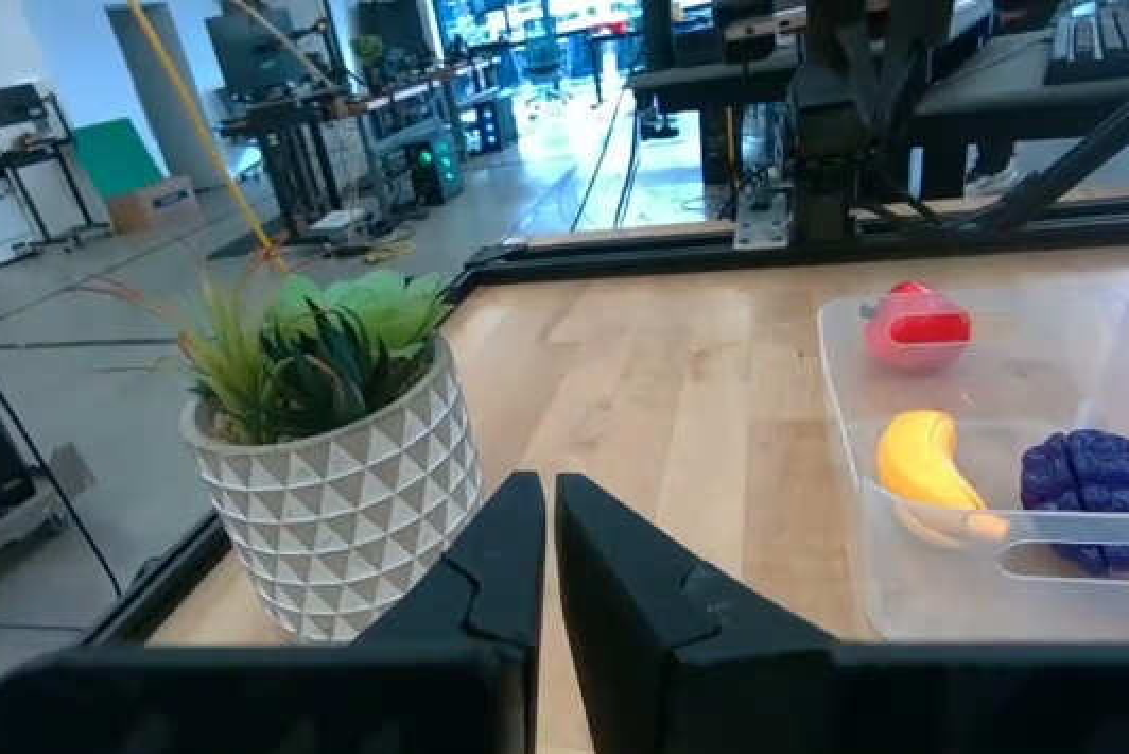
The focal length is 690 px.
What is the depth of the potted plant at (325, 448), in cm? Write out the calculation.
Actual size ~ 12.1 cm
Opposite edges: (203, 474), (467, 419)
Size in pixels = sqrt((467 - 203)**2 + (474 - 419)**2) = 270 px
Distance = focal length * actual size / size in pixels = 690 * 12.1 / 270 = 30.9 cm
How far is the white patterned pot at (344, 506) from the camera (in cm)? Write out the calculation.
Actual size ~ 12.1 cm
Opposite edges: (228, 531), (477, 468)
Size in pixels = sqrt((477 - 228)**2 + (531 - 468)**2) = 257 px
Distance = focal length * actual size / size in pixels = 690 * 12.1 / 257 = 32.5 cm
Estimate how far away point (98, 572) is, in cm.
181.5
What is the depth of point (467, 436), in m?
0.34
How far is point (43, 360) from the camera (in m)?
3.50
